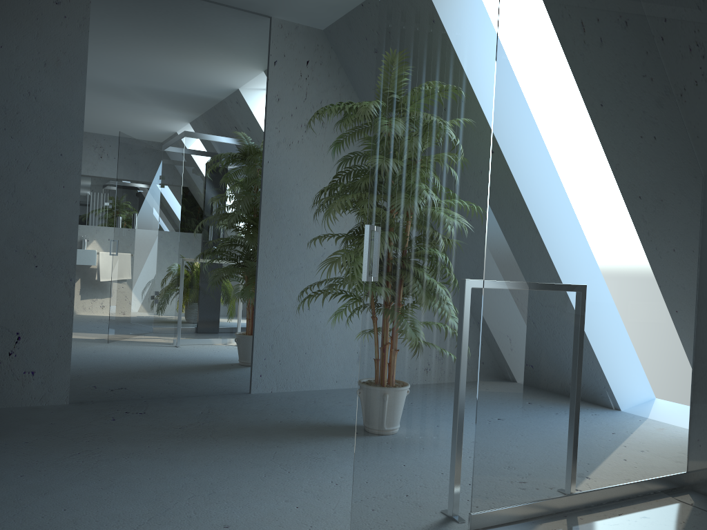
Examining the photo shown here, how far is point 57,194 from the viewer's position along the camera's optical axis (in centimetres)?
346

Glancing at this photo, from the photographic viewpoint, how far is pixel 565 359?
4.70ft

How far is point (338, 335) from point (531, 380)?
2.95 meters

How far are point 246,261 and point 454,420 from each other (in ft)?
8.85

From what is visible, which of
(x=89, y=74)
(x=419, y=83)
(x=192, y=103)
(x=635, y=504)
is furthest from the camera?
(x=192, y=103)

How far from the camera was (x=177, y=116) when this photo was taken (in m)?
3.79

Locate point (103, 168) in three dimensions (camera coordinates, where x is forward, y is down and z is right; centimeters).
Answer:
(359, -57, -146)

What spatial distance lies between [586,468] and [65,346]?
302 cm

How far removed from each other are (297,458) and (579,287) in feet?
5.79

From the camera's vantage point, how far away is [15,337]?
11.1 ft

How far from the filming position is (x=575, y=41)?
56.6 inches

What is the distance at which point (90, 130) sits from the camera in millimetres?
3550

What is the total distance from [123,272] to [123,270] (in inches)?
0.5

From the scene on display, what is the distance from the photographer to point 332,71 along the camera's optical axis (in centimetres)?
428

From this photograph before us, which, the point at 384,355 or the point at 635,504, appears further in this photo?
the point at 384,355

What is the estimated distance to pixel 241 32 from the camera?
13.0ft

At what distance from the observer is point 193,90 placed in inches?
151

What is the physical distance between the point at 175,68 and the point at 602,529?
342 cm

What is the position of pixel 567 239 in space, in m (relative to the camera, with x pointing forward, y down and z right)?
(1.44, -0.06, 0.50)

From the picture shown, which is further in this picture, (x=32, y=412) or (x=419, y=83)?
(x=32, y=412)

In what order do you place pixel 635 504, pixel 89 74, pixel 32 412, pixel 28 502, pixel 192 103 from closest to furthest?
pixel 635 504
pixel 28 502
pixel 32 412
pixel 89 74
pixel 192 103

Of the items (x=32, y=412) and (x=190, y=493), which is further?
(x=32, y=412)

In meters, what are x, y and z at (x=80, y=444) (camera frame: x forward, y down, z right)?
(2.80, 0.82, -1.25)
